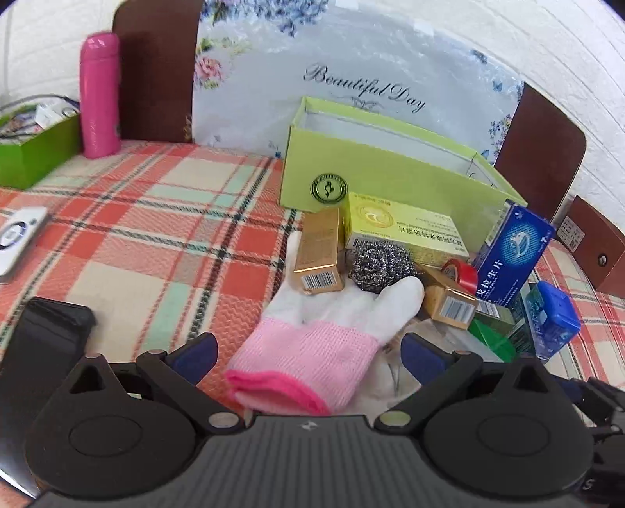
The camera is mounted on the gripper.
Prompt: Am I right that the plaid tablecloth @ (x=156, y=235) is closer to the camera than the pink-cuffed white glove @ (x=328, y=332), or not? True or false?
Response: false

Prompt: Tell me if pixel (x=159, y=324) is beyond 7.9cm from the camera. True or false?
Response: true

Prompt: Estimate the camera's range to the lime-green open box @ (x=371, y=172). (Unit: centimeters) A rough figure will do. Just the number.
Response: 26

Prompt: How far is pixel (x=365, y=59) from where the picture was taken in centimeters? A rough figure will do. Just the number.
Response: 31

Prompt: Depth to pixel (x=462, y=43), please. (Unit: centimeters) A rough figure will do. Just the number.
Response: 28

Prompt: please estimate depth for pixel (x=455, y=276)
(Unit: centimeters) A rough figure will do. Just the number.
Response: 22

